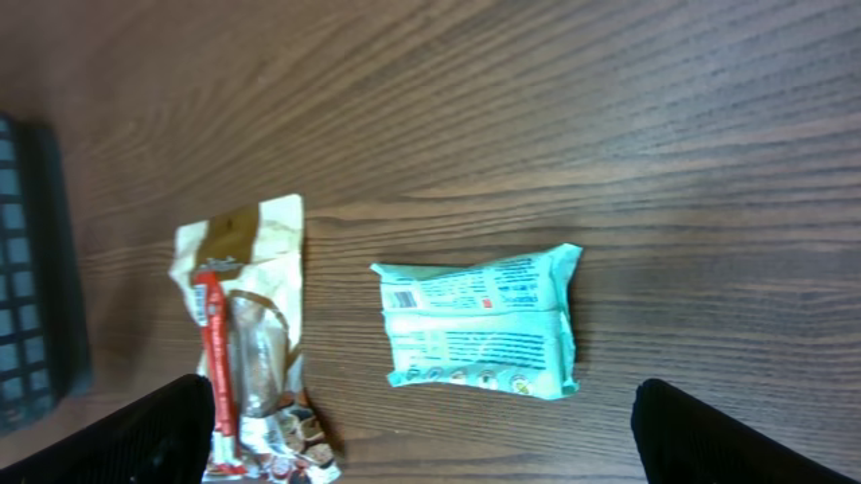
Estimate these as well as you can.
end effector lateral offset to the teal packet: right by 3 centimetres
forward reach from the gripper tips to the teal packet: 12 centimetres
